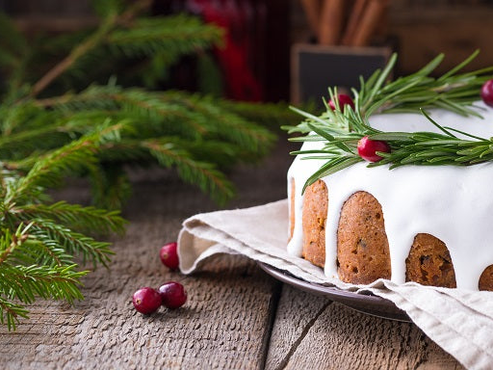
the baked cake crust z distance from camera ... 967 millimeters.
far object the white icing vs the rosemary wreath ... The rosemary wreath.
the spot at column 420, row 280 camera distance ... 971 millimeters.
